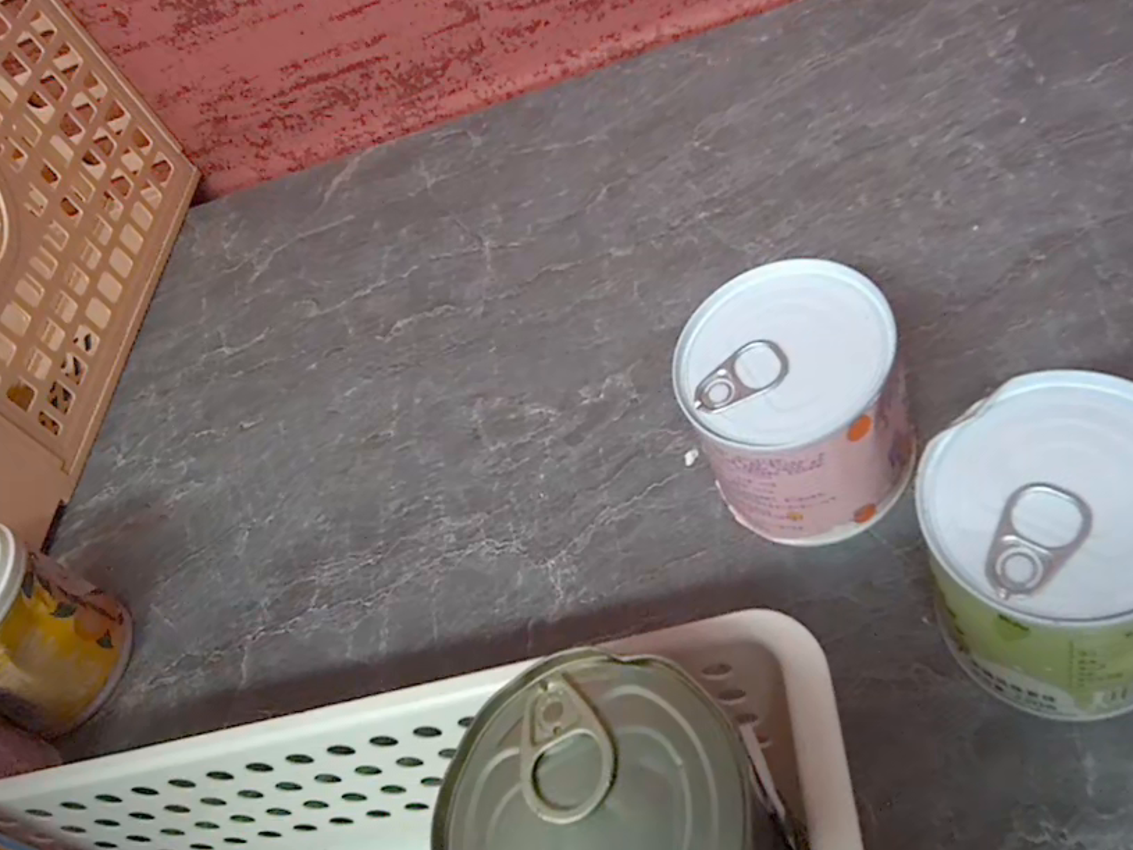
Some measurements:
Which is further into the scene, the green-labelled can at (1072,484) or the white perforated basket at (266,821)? The white perforated basket.
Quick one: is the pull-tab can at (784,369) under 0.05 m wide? No.
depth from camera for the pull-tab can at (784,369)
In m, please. Roughly 0.314 m.
